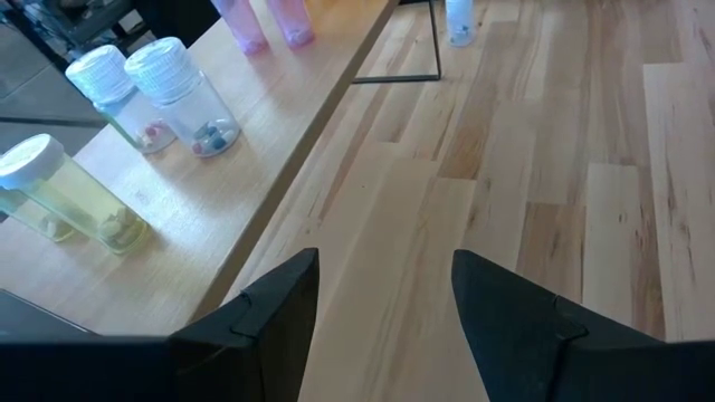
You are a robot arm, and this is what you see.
- Which direction, left or right, would the white cap located at x=30, y=162 need to go to end up on the other side of the pink bottle located at x=251, y=38 as seen by the camera?
- right
- Which side edge of the image does the white cap located at x=30, y=162 fail to be nearer to than the pink bottle located at x=251, y=38, right or left?
- right
